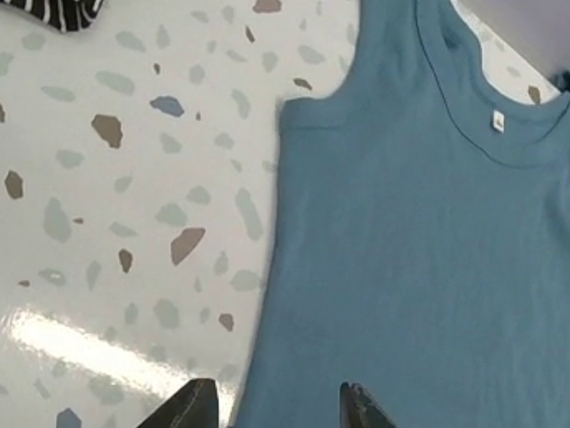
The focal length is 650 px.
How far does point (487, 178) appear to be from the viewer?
0.51m

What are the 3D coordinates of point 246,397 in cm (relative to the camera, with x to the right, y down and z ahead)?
(-2.3, 10.6, 36.7)

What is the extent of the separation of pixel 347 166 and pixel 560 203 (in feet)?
0.74

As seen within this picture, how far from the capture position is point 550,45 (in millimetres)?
570

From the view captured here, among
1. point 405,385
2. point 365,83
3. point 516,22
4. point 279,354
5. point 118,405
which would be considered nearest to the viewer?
point 118,405

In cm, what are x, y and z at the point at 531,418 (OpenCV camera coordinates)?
(19.4, 16.0, 48.5)

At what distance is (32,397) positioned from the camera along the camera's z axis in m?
0.31

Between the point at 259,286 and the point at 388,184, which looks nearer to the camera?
the point at 259,286

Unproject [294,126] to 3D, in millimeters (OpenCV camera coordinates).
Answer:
(6, -54, 420)

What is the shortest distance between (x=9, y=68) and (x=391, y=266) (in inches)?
10.19

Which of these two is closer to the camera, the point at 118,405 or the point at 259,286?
the point at 118,405

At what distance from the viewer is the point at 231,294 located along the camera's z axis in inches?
14.77

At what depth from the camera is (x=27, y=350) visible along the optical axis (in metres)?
0.31

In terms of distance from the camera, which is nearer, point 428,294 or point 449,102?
point 428,294

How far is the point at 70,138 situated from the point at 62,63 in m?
0.04

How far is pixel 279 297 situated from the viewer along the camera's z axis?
391mm

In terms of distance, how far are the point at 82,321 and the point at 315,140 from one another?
0.19 m

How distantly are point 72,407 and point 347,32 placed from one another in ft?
0.99

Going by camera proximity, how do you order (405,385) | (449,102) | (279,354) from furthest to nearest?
(449,102)
(405,385)
(279,354)

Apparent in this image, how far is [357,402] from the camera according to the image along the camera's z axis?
122 millimetres

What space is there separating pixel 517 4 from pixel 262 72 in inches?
10.14

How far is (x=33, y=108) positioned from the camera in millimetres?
340

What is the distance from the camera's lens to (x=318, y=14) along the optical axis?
449 mm
